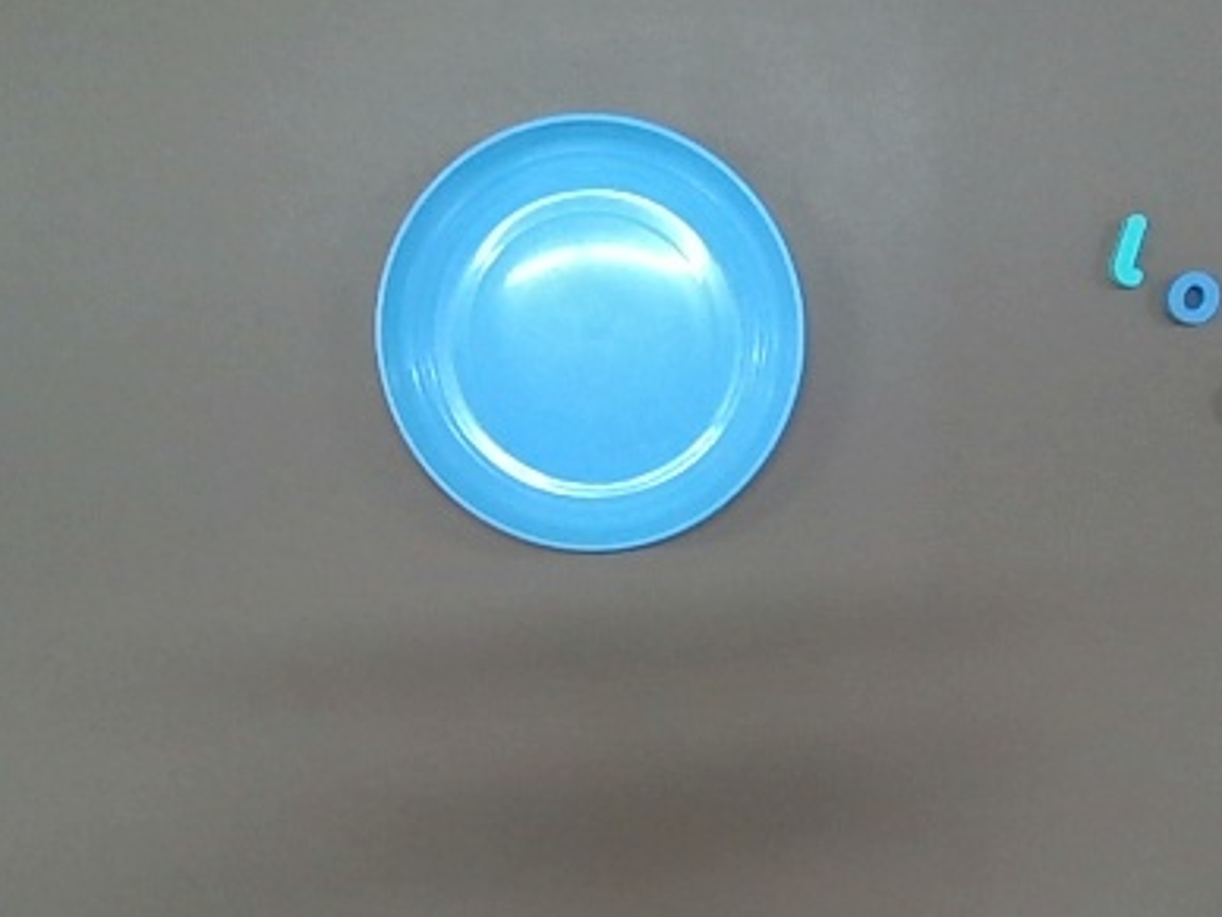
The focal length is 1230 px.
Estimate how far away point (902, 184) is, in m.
0.578
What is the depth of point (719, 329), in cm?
58.3
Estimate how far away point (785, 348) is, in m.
0.572
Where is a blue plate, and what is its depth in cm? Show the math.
Position in the image: (590, 304)
Edge pixels: (437, 179), (742, 484)
Apparent size = sqrt((742 - 437)^2 + (484 - 179)^2) = 431 px
Physical size: about 19.8 cm
Distance from the camera = focal length * physical size / apparent size = 1230 * 19.8 / 431 = 56.5 cm
